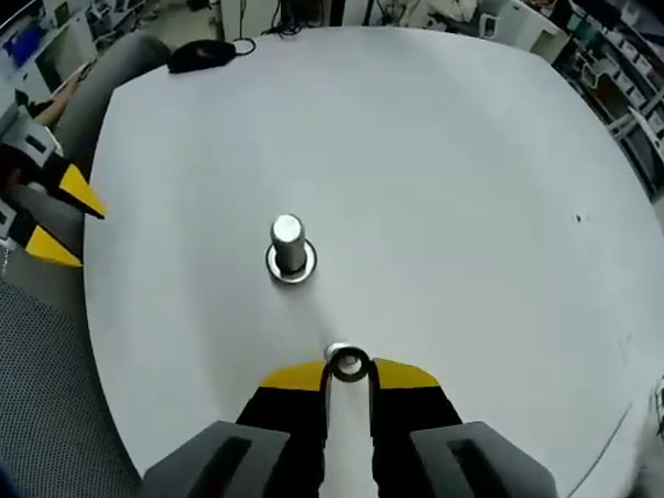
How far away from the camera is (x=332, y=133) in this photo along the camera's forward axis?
10.34 inches

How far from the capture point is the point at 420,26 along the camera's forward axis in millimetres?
1448

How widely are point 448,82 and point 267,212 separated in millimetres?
344

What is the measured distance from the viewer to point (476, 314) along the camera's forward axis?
20.5 centimetres

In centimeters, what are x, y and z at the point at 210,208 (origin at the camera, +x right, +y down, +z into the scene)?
(-10.8, -3.5, 22.0)

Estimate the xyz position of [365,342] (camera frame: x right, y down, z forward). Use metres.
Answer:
(0.025, 0.070, 0.191)

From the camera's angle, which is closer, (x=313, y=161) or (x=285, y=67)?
(x=313, y=161)

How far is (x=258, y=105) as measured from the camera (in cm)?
27.2

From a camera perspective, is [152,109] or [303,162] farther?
[152,109]

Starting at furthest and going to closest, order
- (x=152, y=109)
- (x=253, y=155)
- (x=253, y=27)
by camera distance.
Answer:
(x=253, y=27), (x=152, y=109), (x=253, y=155)

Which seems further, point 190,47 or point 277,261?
point 190,47

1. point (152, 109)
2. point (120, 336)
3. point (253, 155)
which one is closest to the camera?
point (120, 336)

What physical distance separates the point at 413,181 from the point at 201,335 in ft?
0.76

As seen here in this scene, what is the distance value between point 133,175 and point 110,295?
0.13 meters

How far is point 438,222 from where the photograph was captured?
0.23m

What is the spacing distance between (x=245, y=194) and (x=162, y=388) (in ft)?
0.60

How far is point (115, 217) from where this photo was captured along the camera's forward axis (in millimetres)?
208

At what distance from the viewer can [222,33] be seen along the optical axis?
132.8cm

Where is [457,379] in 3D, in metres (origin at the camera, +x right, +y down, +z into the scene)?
(0.101, 0.107, 0.184)

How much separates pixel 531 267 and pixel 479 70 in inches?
15.32

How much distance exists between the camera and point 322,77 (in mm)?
302

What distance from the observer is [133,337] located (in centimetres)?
17.2
